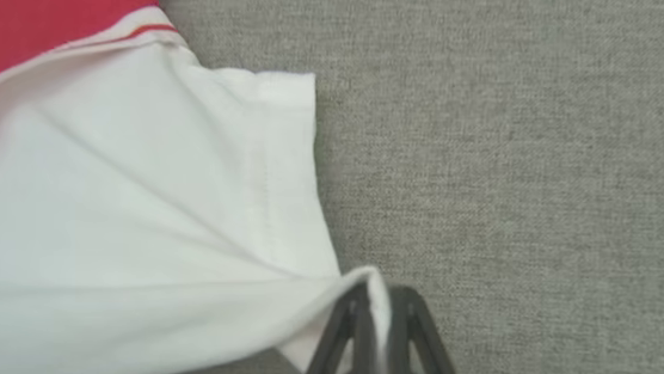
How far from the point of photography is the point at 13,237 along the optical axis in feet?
0.480

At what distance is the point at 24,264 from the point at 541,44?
153 mm

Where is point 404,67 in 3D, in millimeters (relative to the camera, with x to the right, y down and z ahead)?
(22, -36, 182)

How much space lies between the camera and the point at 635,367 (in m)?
0.138

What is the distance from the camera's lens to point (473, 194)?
0.533ft

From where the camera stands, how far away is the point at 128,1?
202 mm

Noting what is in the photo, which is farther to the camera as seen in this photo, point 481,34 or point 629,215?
point 481,34

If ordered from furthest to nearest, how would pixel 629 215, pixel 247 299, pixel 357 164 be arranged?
pixel 357 164, pixel 629 215, pixel 247 299

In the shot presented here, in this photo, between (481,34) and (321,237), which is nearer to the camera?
(321,237)

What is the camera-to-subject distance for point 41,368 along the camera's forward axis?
0.432 feet

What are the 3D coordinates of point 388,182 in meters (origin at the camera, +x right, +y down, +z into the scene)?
(0.017, -0.001, 0.169)

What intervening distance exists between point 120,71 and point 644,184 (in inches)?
5.87

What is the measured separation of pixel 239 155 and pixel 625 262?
106 millimetres

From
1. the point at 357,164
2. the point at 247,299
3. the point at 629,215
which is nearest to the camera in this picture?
the point at 247,299

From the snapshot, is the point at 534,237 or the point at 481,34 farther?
the point at 481,34

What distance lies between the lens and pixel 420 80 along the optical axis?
17.9 cm

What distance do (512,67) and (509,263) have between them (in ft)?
0.196

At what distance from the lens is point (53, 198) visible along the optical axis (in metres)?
0.152

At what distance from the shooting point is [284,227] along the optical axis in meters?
0.148

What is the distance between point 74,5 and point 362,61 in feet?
0.329

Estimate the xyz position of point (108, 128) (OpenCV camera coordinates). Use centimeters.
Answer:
(-6.0, -1.5, 16.3)

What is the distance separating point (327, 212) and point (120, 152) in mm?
58

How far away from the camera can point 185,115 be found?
16.5 cm
